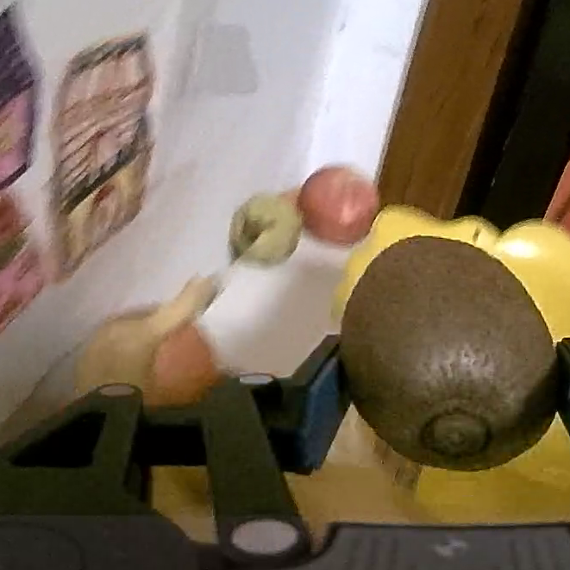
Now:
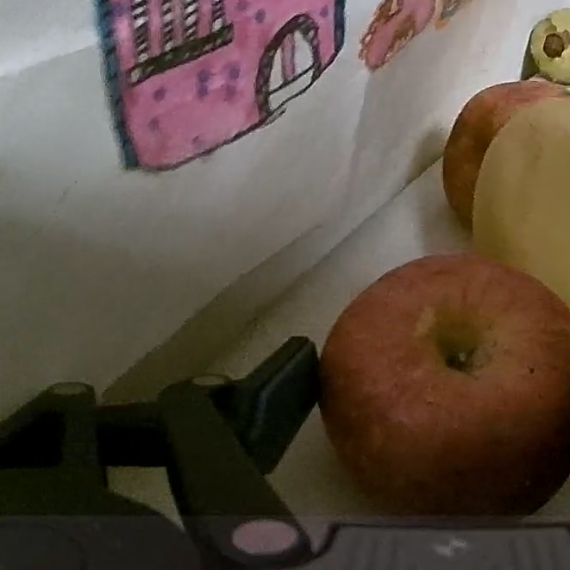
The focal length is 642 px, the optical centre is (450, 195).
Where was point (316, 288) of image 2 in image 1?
out of view
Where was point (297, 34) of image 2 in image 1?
out of view
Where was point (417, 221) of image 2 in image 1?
hidden
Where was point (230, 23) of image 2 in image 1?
out of view
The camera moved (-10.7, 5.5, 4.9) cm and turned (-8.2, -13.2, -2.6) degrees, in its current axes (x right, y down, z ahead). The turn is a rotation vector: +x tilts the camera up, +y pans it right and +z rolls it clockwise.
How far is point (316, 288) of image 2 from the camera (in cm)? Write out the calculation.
Match in image 1: out of view, so can't triangulate
Estimated depth ≈ 22.0 cm
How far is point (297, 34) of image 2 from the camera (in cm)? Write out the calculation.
Match in image 1: out of view, so can't triangulate
Estimated depth ≈ 15.0 cm
